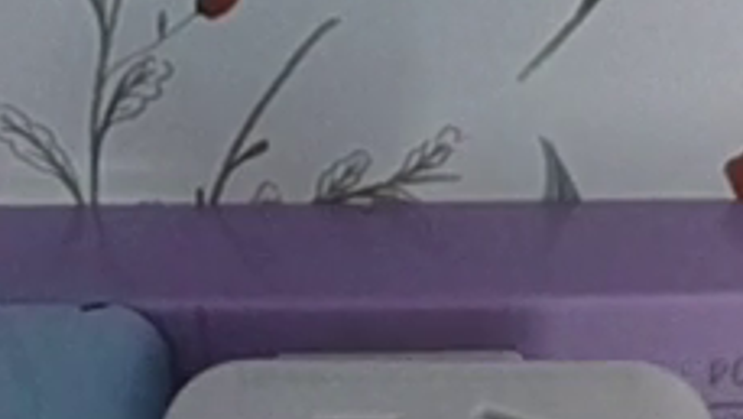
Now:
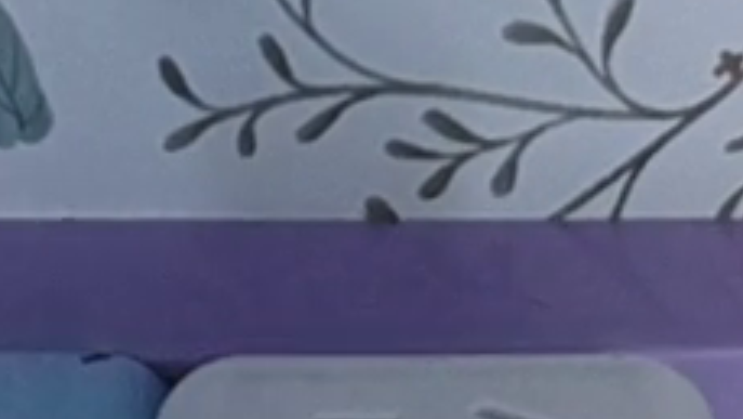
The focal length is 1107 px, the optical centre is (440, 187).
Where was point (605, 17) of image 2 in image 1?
out of view
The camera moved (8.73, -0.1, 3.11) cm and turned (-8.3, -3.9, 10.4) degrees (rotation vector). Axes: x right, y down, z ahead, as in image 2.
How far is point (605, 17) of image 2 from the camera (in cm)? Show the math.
In image 1: out of view, so can't triangulate
Estimated depth: about 13.9 cm
